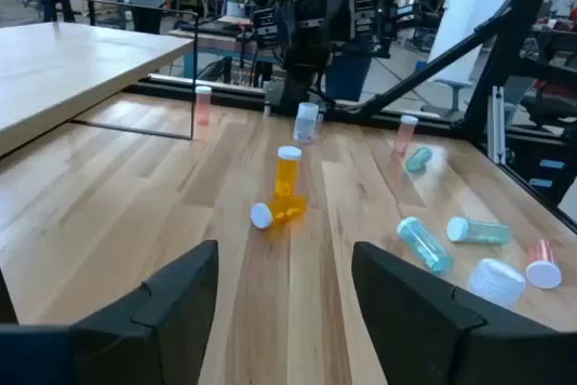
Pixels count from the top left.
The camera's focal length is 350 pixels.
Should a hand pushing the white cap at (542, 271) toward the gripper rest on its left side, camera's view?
no
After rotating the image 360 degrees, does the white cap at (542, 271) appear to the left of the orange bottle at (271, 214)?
no
